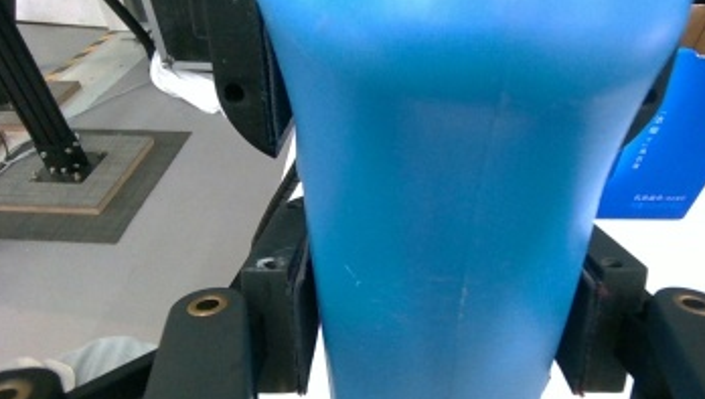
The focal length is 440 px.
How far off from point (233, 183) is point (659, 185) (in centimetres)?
138.5

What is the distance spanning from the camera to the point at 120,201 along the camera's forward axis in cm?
151.9

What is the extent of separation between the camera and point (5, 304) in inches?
47.63

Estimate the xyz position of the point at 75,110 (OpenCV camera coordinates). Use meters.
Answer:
(-1.221, -0.395, 2.023)

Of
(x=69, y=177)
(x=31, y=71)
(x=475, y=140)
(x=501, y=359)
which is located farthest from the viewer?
(x=69, y=177)

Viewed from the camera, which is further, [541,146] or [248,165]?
[248,165]

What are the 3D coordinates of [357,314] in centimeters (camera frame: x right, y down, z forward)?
(0.1, 1.8, 7.0)

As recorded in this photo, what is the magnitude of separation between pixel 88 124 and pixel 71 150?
395 mm

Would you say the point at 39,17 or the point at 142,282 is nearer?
the point at 142,282

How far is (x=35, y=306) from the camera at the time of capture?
47.25 inches

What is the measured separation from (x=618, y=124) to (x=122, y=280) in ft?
4.566

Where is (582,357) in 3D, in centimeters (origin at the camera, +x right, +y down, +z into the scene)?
(4.2, 2.9, 7.7)

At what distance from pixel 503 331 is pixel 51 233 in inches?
64.93

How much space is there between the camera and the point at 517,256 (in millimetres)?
59

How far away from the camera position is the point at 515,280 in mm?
62

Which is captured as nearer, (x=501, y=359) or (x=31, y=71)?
(x=501, y=359)

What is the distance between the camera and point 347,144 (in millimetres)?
53

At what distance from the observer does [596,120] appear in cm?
4.9

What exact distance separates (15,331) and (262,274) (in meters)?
1.386

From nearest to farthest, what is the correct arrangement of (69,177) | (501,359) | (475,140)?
(475,140), (501,359), (69,177)

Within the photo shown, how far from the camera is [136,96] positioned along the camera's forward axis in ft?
6.924

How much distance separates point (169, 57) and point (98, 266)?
1134 mm

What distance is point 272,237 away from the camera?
0.090m
